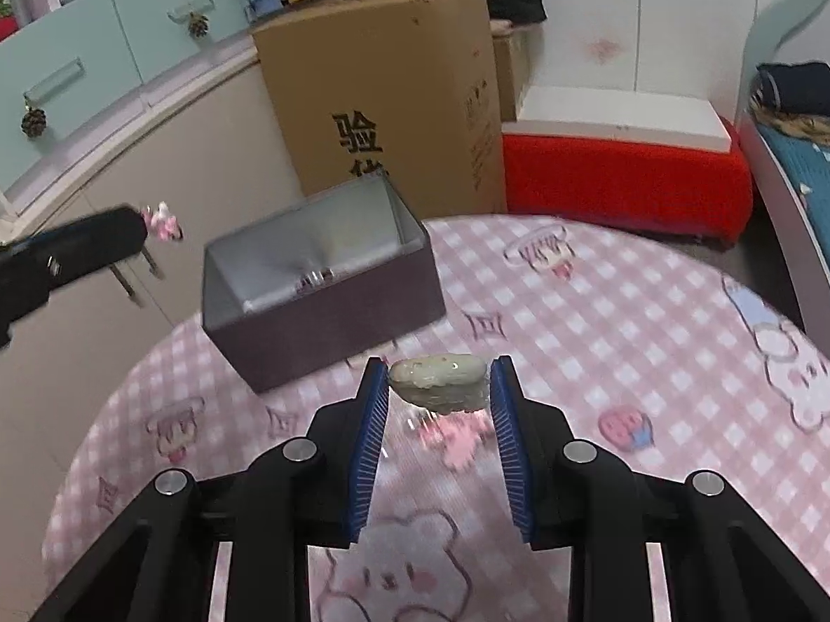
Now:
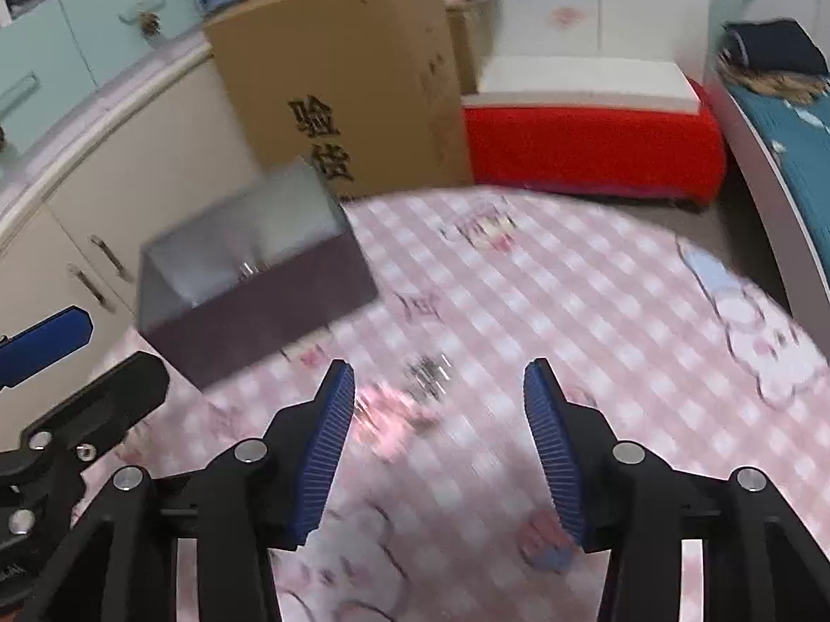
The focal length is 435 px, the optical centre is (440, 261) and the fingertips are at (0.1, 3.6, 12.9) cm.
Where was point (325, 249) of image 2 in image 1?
[397, 264]
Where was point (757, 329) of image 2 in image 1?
[792, 361]
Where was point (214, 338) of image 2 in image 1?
[276, 344]
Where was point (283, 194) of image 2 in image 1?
[352, 206]
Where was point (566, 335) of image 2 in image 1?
[624, 359]
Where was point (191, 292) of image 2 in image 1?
[251, 296]
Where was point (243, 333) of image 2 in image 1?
[307, 340]
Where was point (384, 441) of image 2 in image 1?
[452, 450]
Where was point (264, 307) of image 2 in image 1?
[330, 316]
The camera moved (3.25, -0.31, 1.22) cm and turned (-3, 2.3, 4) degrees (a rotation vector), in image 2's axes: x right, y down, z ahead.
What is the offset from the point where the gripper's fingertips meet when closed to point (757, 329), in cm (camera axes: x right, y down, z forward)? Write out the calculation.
Match in image 1: (792, 361)
Lens distortion: too large to triangulate
Estimated depth ≈ 20.6 cm
Right of the camera ≈ 18.9 cm
Down from the camera ≈ 4.0 cm
Offset = (right, down, depth) - fingertips = (18.9, 4.0, 20.6) - (0.1, 3.6, 12.9) = (18.8, 0.4, 7.7) cm
Is that point where the fingertips would close? no
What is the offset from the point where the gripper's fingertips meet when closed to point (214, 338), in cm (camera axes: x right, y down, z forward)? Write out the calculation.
Match in image 1: (276, 344)
Lens distortion: too large to triangulate
Estimated depth ≈ 22.7 cm
Right of the camera ≈ -13.2 cm
Down from the camera ≈ 4.5 cm
Offset = (right, down, depth) - fingertips = (-13.2, 4.5, 22.7) - (0.1, 3.6, 12.9) = (-13.3, 0.9, 9.8) cm
Is that point where the fingertips would close? no
